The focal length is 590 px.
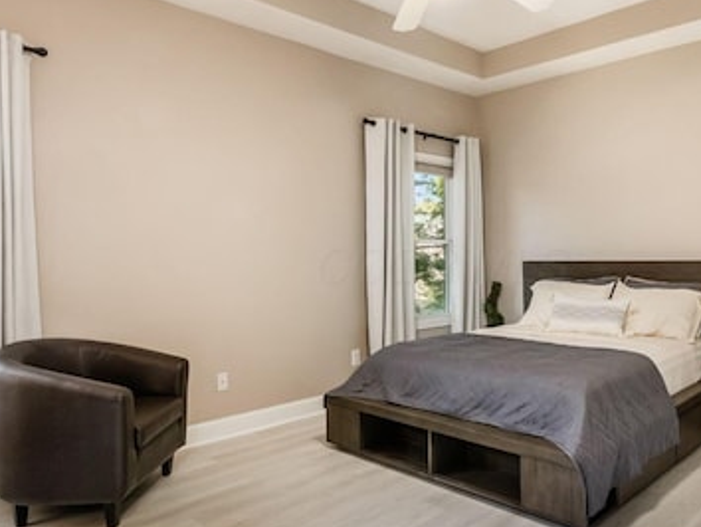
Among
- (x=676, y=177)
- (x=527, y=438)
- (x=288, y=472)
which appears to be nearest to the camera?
(x=527, y=438)

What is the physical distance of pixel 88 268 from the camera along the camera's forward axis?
3.52 meters

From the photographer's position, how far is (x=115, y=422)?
8.70 ft

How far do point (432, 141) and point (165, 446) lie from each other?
10.7 feet

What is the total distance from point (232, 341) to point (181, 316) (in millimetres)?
390

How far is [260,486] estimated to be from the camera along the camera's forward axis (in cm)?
314

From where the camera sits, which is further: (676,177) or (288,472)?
(676,177)

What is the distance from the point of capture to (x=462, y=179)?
207 inches

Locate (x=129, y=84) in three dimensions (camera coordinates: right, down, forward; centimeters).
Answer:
(-123, -103, 365)

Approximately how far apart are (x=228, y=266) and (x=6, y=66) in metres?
1.57

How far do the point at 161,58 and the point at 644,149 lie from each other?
3423mm

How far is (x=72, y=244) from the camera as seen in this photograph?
11.4 ft

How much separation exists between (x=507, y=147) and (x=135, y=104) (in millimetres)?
3143

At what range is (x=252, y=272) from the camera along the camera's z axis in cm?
415

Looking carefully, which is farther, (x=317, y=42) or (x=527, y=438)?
(x=317, y=42)

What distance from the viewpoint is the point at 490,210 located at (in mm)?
5504

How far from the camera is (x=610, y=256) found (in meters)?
4.53

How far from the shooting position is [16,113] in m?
3.21

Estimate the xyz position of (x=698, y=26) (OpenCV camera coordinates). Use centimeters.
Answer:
(235, -160, 368)

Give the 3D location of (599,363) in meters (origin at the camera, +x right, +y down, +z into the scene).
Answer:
(1.28, 0.51, 2.87)

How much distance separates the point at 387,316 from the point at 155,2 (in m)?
2.60

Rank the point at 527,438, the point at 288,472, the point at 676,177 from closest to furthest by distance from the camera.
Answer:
1. the point at 527,438
2. the point at 288,472
3. the point at 676,177

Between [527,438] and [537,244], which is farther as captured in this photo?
[537,244]
